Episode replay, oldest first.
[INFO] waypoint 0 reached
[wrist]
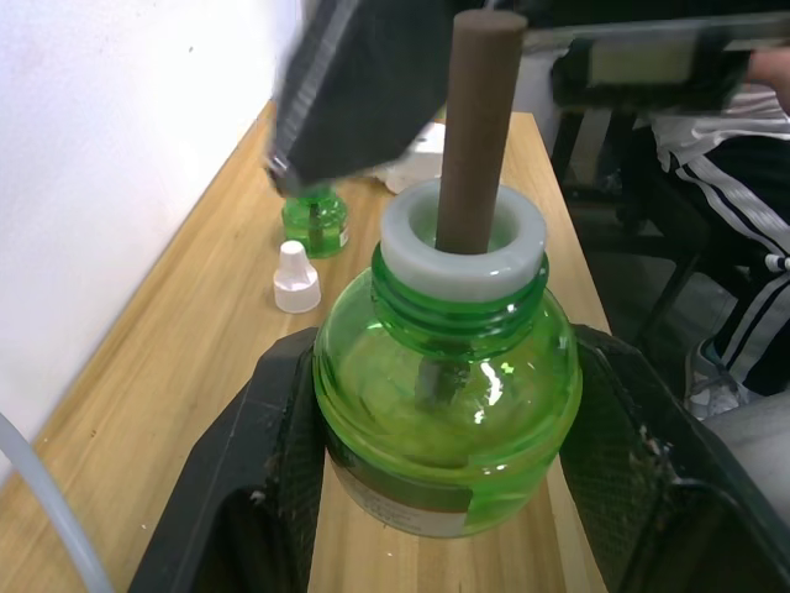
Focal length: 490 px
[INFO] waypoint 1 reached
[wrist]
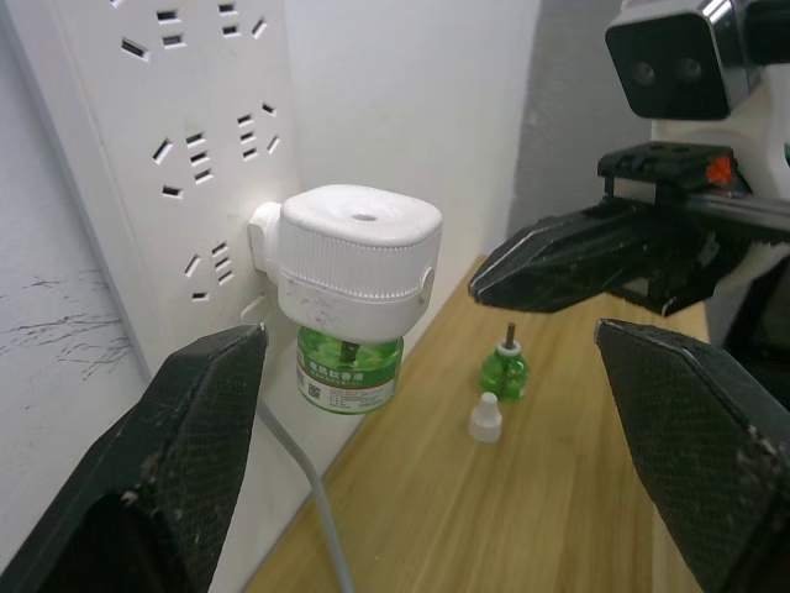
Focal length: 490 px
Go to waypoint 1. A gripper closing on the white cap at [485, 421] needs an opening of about 3 cm.
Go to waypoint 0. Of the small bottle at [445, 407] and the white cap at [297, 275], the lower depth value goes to the small bottle.
